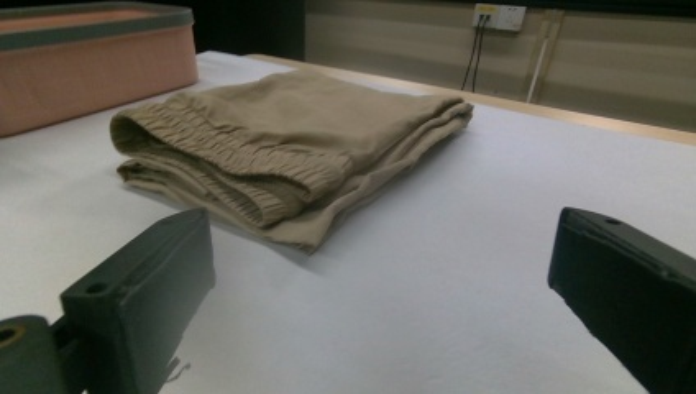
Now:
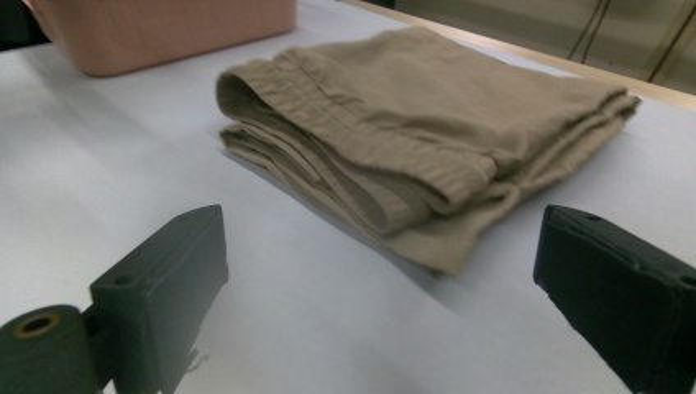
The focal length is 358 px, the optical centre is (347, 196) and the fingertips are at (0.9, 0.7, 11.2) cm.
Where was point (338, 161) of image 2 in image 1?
[223, 176]
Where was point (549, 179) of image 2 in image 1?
[395, 167]
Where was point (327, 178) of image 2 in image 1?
[213, 190]
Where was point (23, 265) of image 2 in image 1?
out of view
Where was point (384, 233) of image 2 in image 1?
[263, 226]
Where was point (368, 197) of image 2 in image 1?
[247, 199]
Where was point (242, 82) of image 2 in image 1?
[133, 123]
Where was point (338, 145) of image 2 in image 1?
[220, 162]
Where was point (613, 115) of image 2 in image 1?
[449, 117]
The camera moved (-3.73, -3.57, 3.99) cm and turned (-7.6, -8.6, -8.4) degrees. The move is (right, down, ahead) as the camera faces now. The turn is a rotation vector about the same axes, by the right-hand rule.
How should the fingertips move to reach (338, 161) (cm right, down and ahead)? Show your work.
Match in image 1: (223, 176)
Lens distortion: small
With the camera's turn undone = (223, 176) rotated by (7.6, 8.6, 8.4) degrees = (286, 116)
Parallax in x = 286 - 338 = -52 px
Pixels from centre = 286 - 347 = -61 px
Depth = (focal length * move right - pixels from centre * move ahead) / parallax = (358 * (-3.73) - (-61) * 3.99) / (-52) = (-1335.34 - (-243.39)) / (-52) = -1091.95 / (-52) = 21.0 cm
Right of the camera = (x - centre x) * depth / focal length = (338 - 347) * 21.0 / 358 = -0.5 cm
Down from the camera = (y - centre y) * depth / focal length = (161 - 196) * 21.0 / 358 = -2.1 cm
From the fingertips = (right, down, depth) - fingertips = (-0.5, -2.1, 21.0) - (0.9, 0.7, 11.2) = (-1.4, -2.8, 9.8) cm
Between the fingers? no
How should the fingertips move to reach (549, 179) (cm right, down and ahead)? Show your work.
Match in image 1: (395, 167)
Lens distortion: small
With the camera's turn undone = (395, 167) rotated by (7.6, 8.6, 8.4) degrees = (460, 129)
Parallax in x = 460 - 549 = -89 px
Pixels from centre = 460 - 347 = 113 px
Depth = (focal length * move right - pixels from centre * move ahead) / parallax = (358 * (-3.73) - 113 * 3.99) / (-89) = (-1335.34 - 450.87) / (-89) = -1786.21 / (-89) = 20.1 cm
Right of the camera = (x - centre x) * depth / focal length = (549 - 347) * 20.1 / 358 = 11.3 cm
Down from the camera = (y - centre y) * depth / focal length = (179 - 196) * 20.1 / 358 = -1.0 cm
From the fingertips = (right, down, depth) - fingertips = (11.3, -1.0, 20.1) - (0.9, 0.7, 11.2) = (10.4, -1.7, 8.9) cm
Between the fingers? no
